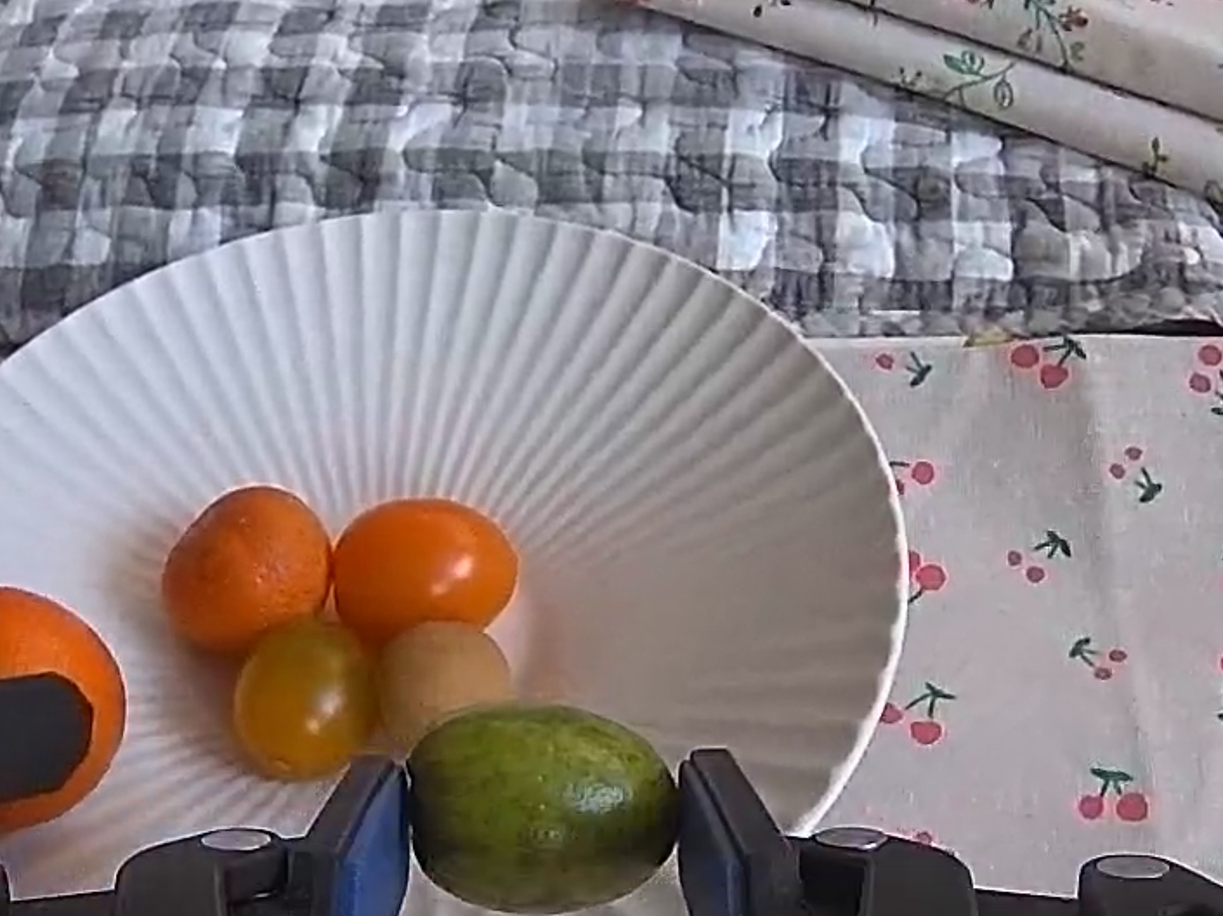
Would the orange mandarin @ (x=248, y=568) be left of centre in a horizontally flipped copy of this image? no
Horizontally in the camera view, the space between the large mandarin @ (x=18, y=661) and the orange mandarin @ (x=248, y=568) lies on which side of the orange mandarin @ (x=248, y=568), left or right? left
If the photo were mistakenly rotated 180 degrees and then flipped left-to-right, which side of centre would the large mandarin @ (x=18, y=661) be on, right or left? left
To turn away from the yellow-green tomato @ (x=300, y=698), should the wrist camera pan right or left? right
Suppose the image is mirrored across its horizontal midline. Is the orange tomato @ (x=422, y=568) then left or right of centre? left
Someone ordered these by distance from the lens, farthest first: the orange tomato @ (x=422, y=568), then the green oval fruit @ (x=540, y=807). Is that wrong or correct? correct
